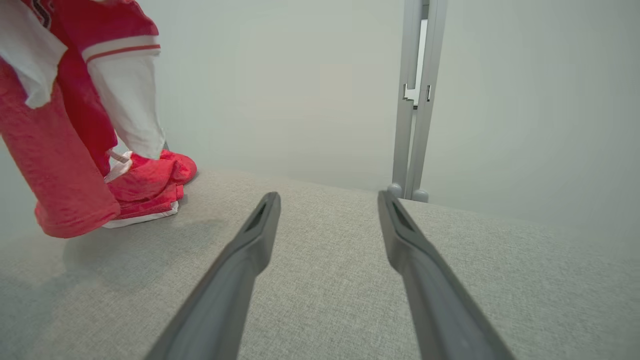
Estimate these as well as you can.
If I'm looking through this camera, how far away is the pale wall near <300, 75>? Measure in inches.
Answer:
26.8 inches
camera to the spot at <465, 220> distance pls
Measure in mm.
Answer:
328 millimeters
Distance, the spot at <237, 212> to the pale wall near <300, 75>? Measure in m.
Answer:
0.466 meters
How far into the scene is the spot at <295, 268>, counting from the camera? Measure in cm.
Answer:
25.8 centimeters
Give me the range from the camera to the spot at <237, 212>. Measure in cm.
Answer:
36.5 centimeters
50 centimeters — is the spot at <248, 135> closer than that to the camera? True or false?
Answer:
False
